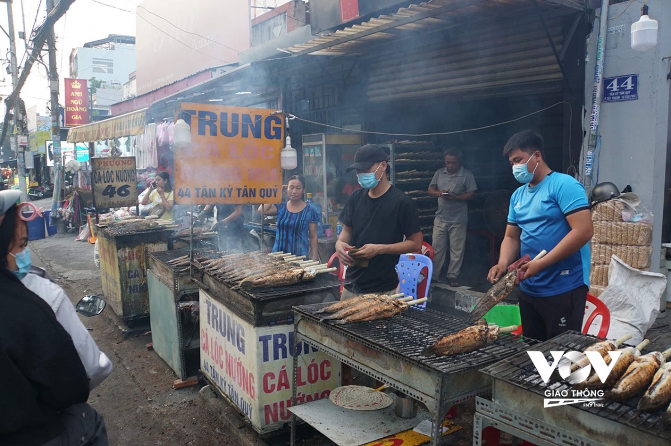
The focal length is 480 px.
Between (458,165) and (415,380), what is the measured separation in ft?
18.9

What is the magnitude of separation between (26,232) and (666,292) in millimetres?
7268

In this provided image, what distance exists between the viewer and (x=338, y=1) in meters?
8.99

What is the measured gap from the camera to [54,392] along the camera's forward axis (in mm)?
2002

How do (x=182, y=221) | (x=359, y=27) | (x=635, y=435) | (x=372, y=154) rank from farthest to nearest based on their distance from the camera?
(x=182, y=221)
(x=359, y=27)
(x=372, y=154)
(x=635, y=435)

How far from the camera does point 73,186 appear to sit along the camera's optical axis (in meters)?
19.5

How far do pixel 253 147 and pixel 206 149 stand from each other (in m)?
0.53

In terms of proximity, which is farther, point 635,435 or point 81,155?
point 81,155

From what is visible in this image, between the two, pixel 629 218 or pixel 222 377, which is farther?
pixel 629 218

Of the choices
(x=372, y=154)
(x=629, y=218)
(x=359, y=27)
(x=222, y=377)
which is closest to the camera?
(x=372, y=154)

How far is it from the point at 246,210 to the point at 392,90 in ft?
13.3

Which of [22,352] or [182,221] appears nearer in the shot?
[22,352]

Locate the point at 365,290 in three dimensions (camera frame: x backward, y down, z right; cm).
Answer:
(-401, 57, 25)

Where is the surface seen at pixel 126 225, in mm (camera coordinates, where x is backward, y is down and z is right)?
(-7570, 40, -3304)

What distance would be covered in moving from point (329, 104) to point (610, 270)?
6209mm

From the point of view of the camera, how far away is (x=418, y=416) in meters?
3.57

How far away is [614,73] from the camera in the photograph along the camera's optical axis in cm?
601

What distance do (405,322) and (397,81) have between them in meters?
6.07

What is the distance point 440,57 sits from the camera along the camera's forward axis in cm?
754

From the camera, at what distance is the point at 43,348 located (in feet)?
6.44

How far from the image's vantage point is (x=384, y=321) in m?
3.18

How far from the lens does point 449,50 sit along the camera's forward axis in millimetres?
7363

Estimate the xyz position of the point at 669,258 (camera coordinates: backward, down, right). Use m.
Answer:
(-6.43, 0.48, 4.49)
